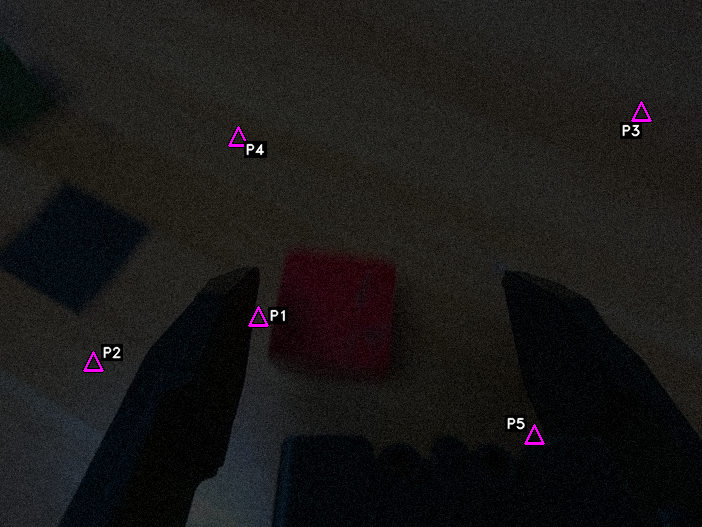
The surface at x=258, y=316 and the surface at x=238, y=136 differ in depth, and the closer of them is the surface at x=258, y=316.
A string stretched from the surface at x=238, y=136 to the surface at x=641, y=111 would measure 214 mm.
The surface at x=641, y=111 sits 229 mm from the camera.
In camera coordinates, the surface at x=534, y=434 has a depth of 161 mm.
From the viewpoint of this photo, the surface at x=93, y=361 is 172 mm away.
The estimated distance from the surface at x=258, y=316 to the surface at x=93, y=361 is 68 mm.
